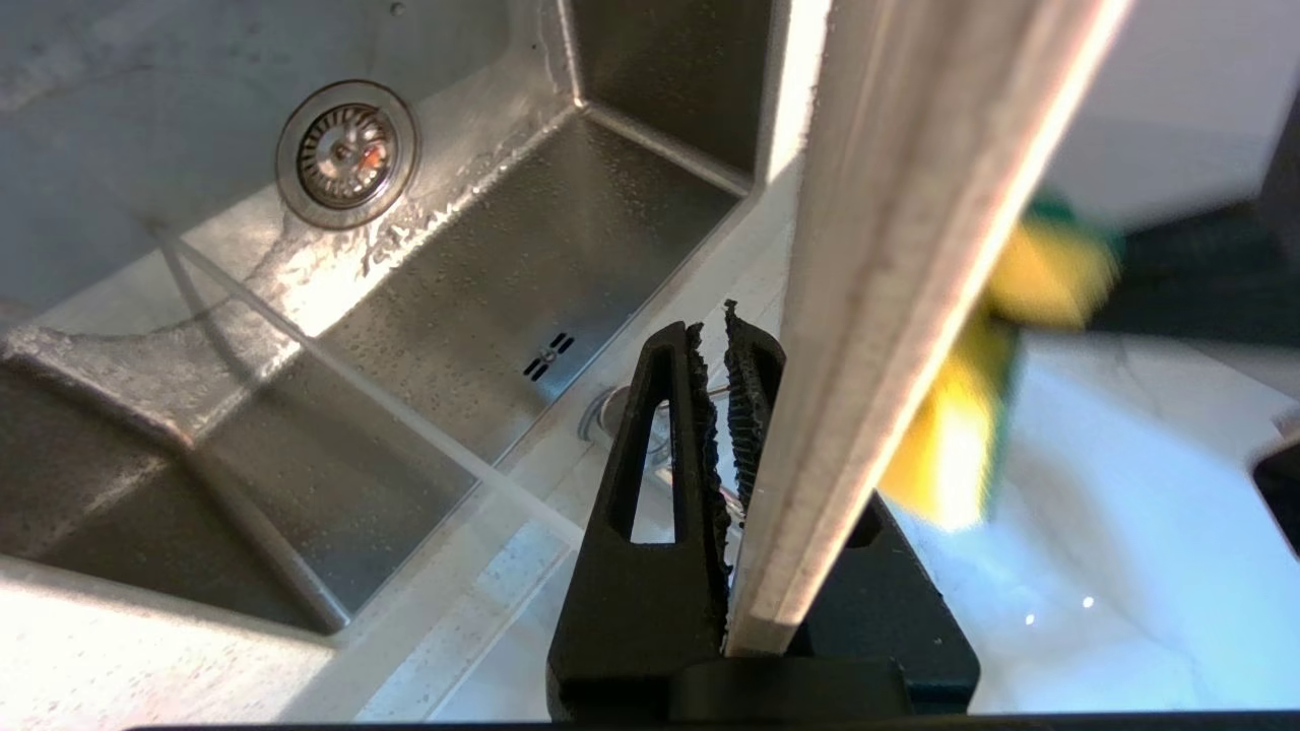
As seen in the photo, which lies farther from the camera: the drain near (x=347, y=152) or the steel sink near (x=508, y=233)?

The steel sink

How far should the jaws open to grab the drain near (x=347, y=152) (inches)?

4.3 in

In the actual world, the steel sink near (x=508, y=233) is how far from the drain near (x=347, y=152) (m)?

0.151 m

